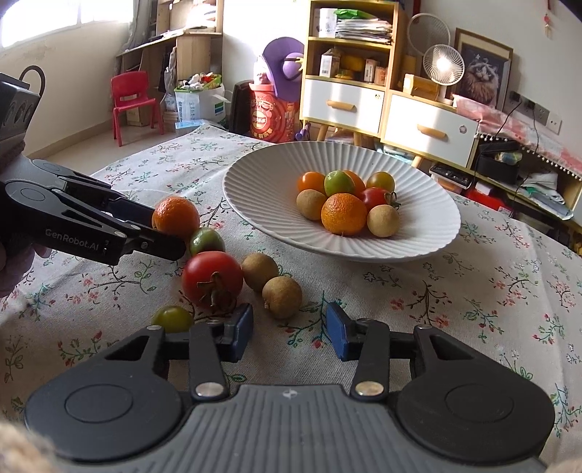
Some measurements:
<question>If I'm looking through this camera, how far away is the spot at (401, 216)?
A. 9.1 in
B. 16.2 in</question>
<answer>A</answer>
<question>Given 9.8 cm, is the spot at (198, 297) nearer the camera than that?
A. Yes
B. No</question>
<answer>B</answer>
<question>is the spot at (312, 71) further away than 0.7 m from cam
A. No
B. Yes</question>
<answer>B</answer>
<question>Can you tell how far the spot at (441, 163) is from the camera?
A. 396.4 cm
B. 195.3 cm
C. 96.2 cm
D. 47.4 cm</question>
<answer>C</answer>
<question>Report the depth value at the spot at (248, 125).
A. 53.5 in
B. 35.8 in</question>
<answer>A</answer>
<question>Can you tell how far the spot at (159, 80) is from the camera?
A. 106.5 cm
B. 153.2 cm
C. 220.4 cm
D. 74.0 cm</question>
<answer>B</answer>
